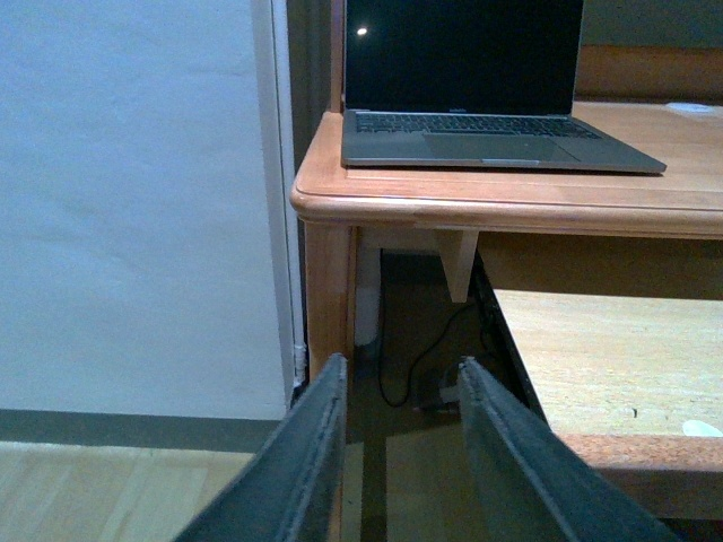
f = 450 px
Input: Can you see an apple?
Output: Nope.
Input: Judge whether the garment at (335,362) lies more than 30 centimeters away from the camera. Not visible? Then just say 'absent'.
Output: absent
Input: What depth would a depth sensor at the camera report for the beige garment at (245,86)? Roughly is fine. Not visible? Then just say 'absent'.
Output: absent
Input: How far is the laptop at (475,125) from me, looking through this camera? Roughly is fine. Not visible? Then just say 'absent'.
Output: Maybe 52 centimeters.
